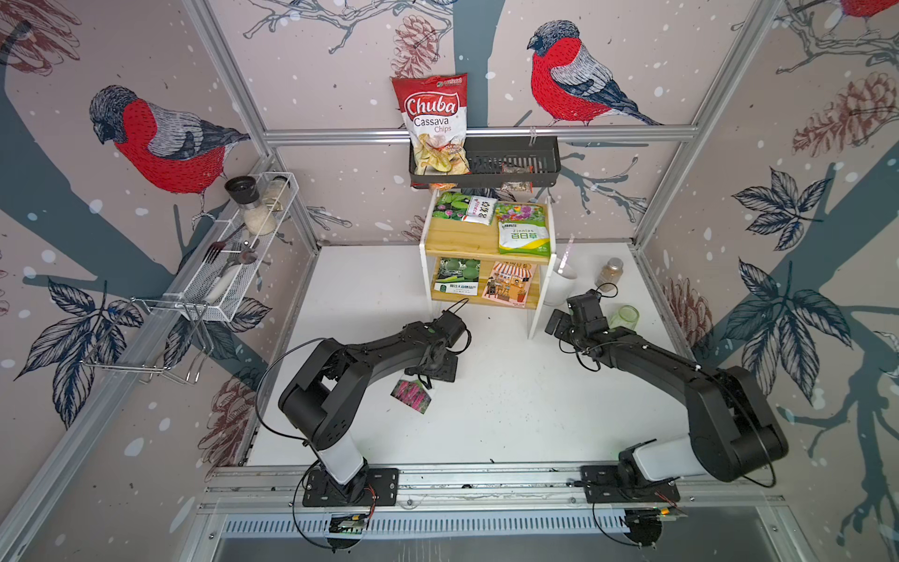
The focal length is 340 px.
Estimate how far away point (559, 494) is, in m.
0.739
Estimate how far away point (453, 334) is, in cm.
76.1
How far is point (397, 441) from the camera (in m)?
0.827
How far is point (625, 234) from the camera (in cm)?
127.1
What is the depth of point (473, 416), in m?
0.854
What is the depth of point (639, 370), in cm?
58.5
